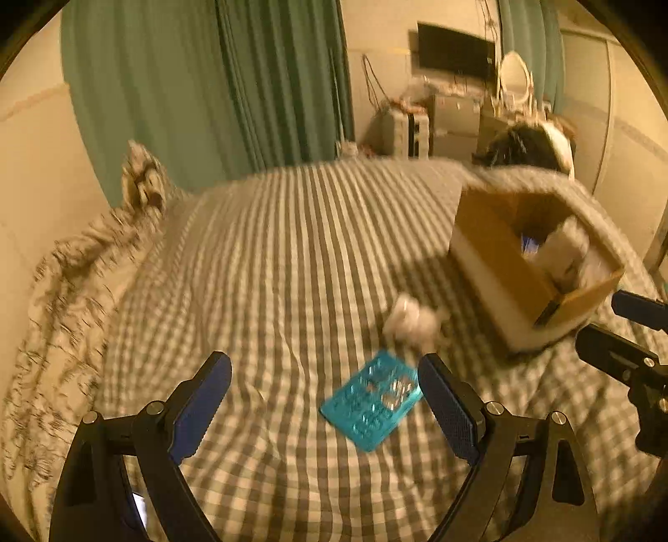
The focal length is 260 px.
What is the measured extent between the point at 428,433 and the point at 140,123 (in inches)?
46.99

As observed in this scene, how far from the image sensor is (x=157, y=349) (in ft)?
0.871

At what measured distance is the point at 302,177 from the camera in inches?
21.43

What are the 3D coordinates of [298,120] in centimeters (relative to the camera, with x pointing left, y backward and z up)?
(20.8, -179.5, 136.0)

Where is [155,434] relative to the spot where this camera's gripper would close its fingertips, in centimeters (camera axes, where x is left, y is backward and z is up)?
(4.9, 7.7, -0.9)

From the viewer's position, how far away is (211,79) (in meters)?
1.158

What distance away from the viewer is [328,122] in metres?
1.826

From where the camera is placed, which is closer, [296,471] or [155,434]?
[155,434]

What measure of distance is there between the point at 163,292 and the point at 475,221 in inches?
16.79

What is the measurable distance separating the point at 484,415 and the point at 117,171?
0.989 metres

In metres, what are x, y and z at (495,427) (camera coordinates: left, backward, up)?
(-0.052, -0.056, -0.043)

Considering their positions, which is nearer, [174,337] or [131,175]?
[174,337]

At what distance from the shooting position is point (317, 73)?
152.3 centimetres

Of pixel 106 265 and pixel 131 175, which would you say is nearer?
pixel 106 265

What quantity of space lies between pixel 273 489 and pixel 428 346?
0.210 meters

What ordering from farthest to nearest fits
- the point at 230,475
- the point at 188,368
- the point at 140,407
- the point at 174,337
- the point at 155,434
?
the point at 174,337 > the point at 188,368 > the point at 140,407 > the point at 230,475 > the point at 155,434

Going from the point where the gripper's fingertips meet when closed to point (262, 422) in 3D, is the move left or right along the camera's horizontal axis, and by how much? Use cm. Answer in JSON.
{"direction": "left", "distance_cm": 5.6}

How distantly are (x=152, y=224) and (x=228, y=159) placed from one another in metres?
1.431

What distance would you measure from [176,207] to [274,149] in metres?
1.682

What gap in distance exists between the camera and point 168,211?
541mm

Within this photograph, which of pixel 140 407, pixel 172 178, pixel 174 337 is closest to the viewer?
pixel 140 407

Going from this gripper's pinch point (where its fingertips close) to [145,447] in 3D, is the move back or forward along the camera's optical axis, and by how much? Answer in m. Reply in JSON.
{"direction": "back", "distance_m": 0.083}

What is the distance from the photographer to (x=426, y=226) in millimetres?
389

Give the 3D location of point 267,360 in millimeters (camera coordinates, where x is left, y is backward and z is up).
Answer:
(59, -257, -78)

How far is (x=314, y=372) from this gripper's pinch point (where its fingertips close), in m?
0.151

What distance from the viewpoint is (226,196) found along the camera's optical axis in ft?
1.778

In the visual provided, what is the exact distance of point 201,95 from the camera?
1064 mm
